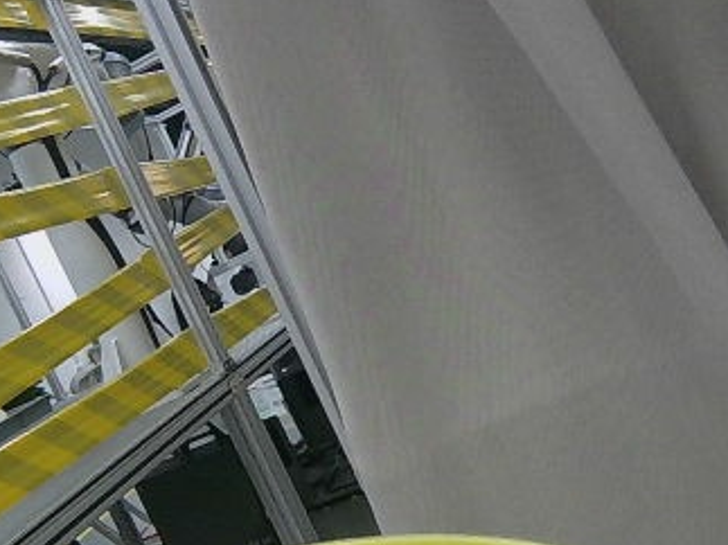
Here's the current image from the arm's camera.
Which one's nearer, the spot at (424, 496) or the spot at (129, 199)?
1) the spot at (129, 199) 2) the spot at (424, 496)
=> 2
